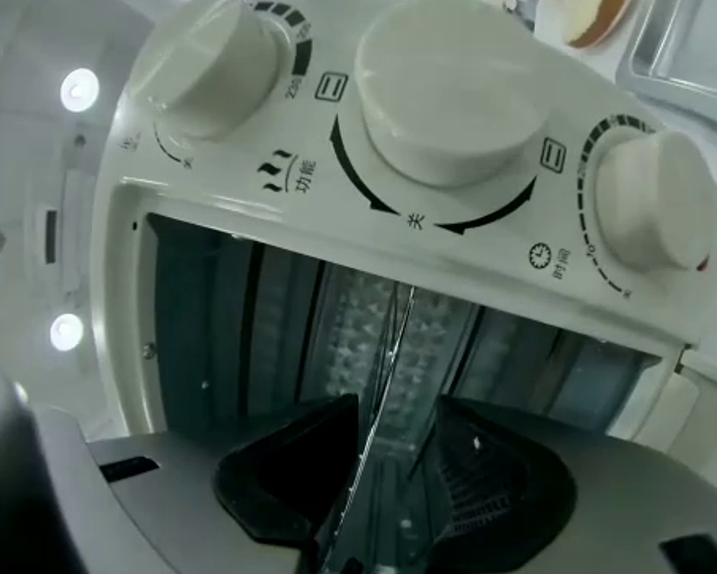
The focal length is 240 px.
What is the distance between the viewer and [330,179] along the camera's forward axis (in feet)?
0.164

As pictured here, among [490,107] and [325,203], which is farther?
[325,203]

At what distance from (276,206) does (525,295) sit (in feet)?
0.208

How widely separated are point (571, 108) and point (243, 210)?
85 mm

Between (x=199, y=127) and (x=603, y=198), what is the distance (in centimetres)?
9.8

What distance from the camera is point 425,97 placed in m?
0.032

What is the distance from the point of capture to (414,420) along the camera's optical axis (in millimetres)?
319

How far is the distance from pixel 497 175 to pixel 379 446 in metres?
0.406

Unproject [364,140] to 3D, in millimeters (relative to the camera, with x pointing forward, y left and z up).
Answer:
(46, 0, 31)

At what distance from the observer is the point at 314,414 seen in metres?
0.082

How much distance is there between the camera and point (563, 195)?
4.1 centimetres

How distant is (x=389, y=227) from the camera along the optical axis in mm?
51

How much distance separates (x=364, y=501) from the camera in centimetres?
25.4

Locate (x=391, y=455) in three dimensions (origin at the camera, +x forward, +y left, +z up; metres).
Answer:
(0.327, -0.043, -0.263)

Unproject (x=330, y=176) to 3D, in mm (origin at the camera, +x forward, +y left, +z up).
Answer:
(50, 6, 24)

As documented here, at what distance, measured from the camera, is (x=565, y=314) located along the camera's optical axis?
1.94 inches

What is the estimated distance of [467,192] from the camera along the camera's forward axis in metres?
0.046

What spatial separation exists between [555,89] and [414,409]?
0.361m

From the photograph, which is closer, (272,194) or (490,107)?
(490,107)
